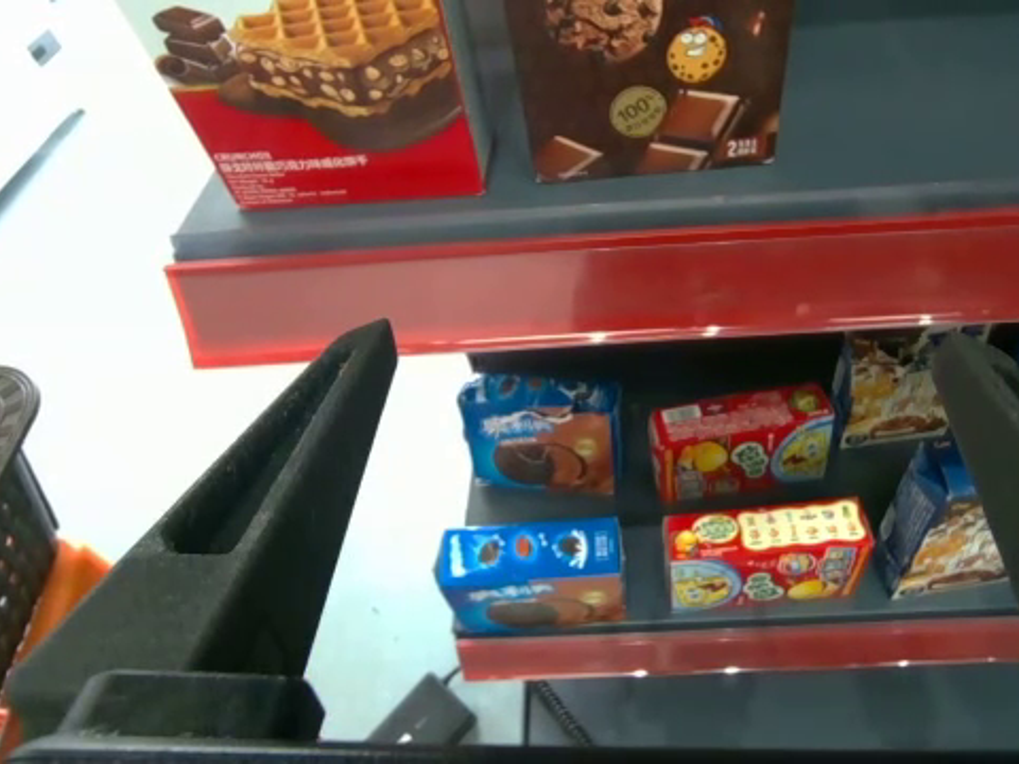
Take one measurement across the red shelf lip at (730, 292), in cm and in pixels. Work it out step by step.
Real span ≈ 3.9 cm
Opposite edges: (727, 227), (733, 335)
Span in pixels = √((733 - 727)² + (335 - 227)²) = 108 px
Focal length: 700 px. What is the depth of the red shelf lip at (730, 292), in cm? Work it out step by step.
Depth = focal length · real span / span in pixels = 700 · 3.9 / 108 = 25.3 cm
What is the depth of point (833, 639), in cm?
52.8
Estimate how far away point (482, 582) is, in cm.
48.2
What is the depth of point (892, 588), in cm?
51.9
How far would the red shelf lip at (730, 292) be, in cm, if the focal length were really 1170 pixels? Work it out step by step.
Depth = focal length · real span / span in pixels = 1170 · 3.9 / 108 = 42.2 cm
